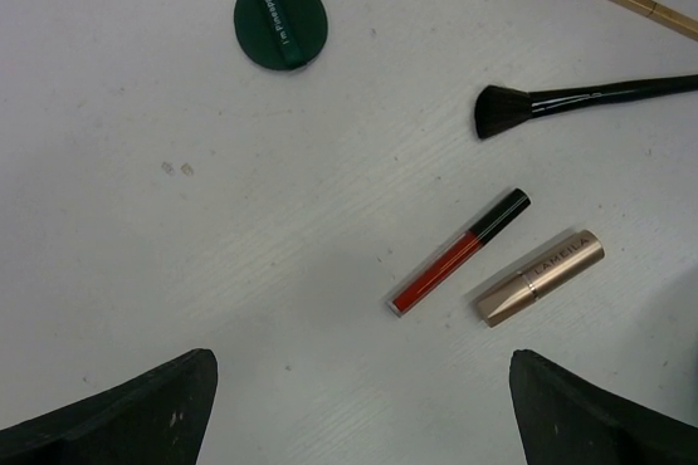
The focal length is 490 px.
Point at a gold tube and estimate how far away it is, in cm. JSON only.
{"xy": [546, 273], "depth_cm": 28.7}
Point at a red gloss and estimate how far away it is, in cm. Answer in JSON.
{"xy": [468, 243], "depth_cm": 28.9}
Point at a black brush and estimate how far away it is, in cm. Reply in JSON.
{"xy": [501, 107], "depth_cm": 28.2}
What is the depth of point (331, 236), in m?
0.296
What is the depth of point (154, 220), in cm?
29.0
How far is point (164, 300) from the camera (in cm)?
29.7
